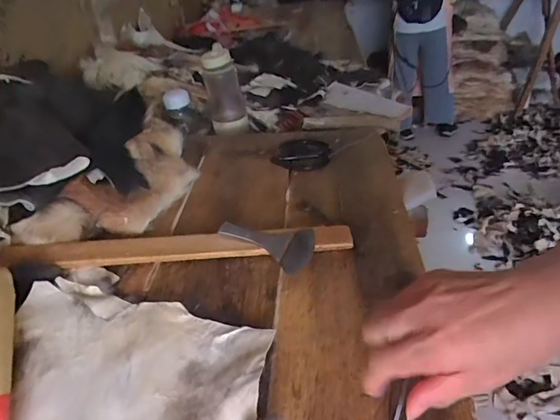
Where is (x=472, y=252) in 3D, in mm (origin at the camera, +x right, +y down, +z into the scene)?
(790, 175, 1732)

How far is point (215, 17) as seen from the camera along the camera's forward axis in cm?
174.5

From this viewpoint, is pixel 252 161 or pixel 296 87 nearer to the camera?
pixel 252 161

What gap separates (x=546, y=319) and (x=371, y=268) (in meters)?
0.331

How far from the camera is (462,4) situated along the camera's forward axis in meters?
2.303

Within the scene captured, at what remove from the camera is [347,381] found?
0.446 meters

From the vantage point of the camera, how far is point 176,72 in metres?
1.070

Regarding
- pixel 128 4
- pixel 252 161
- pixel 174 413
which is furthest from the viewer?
pixel 128 4

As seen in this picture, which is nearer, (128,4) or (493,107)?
(128,4)

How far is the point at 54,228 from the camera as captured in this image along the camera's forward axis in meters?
0.615

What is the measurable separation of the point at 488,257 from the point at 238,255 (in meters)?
1.414

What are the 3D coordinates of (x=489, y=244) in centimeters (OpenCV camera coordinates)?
(86.5, 14.4, 174.3)

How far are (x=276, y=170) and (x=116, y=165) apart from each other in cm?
27.0

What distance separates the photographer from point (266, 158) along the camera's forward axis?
80.0cm

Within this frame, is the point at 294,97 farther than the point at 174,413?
Yes

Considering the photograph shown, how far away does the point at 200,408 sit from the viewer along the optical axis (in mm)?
413

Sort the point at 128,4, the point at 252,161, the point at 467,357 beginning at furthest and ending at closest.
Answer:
the point at 128,4 > the point at 252,161 > the point at 467,357

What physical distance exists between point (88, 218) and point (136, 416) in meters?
0.316

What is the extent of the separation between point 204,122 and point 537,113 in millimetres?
2216

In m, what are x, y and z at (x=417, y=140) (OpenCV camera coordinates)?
(0.773, -0.390, 2.381)

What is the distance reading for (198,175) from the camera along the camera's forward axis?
765mm

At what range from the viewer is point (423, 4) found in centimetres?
220.4

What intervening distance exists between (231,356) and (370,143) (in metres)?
0.536
